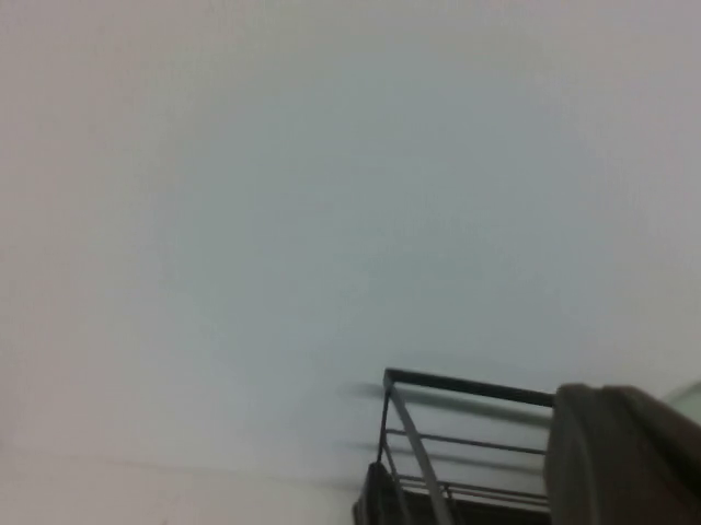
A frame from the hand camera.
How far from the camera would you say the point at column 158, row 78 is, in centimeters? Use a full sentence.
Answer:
The depth of the point at column 158, row 78 is 51.9 cm.
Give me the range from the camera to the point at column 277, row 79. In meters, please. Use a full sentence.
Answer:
The point at column 277, row 79 lies at roughly 0.524 m from the camera.
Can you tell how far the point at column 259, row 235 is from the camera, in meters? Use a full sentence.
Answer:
In this image, the depth of the point at column 259, row 235 is roughly 0.556 m.
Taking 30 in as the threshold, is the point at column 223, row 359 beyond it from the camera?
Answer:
No
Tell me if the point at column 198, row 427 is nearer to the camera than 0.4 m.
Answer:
No
